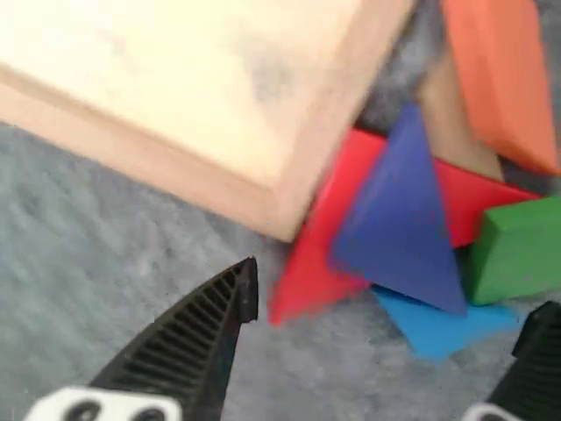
Of the point at (x=244, y=117) and the point at (x=394, y=405), which sits deeper in the scene?
[A] the point at (x=394, y=405) [B] the point at (x=244, y=117)
[A] the point at (x=394, y=405)
Of the point at (x=160, y=374) and the point at (x=441, y=216), which lies nearer to the camera?
[A] the point at (x=160, y=374) [B] the point at (x=441, y=216)
[A] the point at (x=160, y=374)
From the camera's viewpoint, is the point at (x=352, y=53) closer in than the point at (x=214, y=264)?
[A] Yes [B] No
[A] Yes
The point at (x=263, y=164) — depth?
[A] 32.5 cm [B] 16.4 cm [C] 23.1 cm [D] 11.6 cm
[D] 11.6 cm
